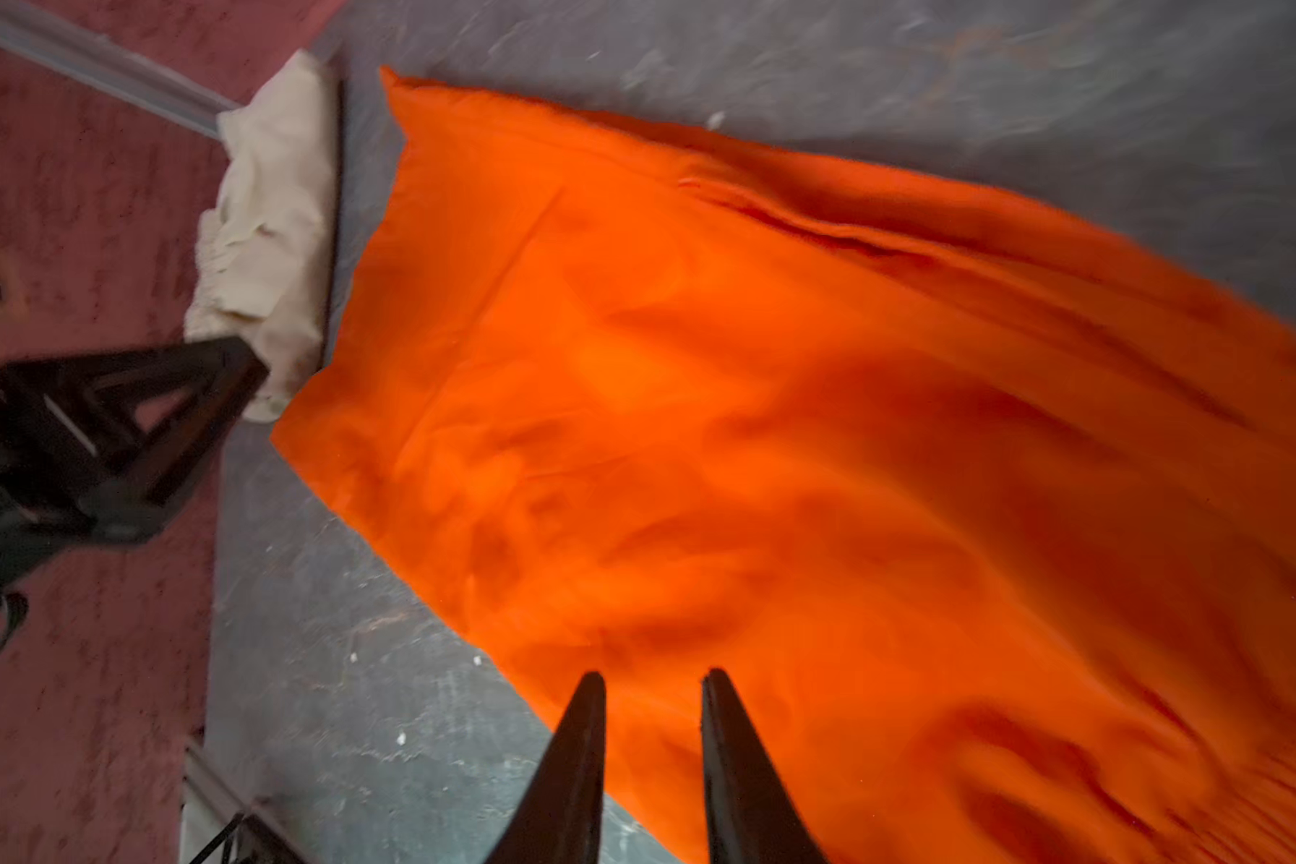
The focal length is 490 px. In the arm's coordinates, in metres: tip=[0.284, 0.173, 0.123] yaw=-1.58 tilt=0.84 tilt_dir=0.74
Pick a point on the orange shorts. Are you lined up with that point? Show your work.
Orange shorts: at (787, 450)
Spot straight below the gripper: (796, 605)
Error right in the picture: about -0.002 m
Error up in the picture: about 0.049 m
Picture right, in the arm's axes = (cos(yaw), sin(yaw)) = (cos(-1.58), sin(-1.58)) = (-0.009, -1.000)
Picture up, in the arm's axes = (-sin(yaw), cos(yaw)) = (1.000, -0.009)
Move = error right * picture right + error up * picture up = -0.002 * (-0.009, -1.000) + 0.049 * (1.000, -0.009) = (0.049, 0.002) m
Target = tip + move = (0.284, 0.173) + (0.049, 0.002) = (0.333, 0.175) m
Distance to move = sqrt(0.049^2 + 0.002^2) = 0.049 m
Lined up (within 0.02 m)? 0.049 >= 0.02, so no
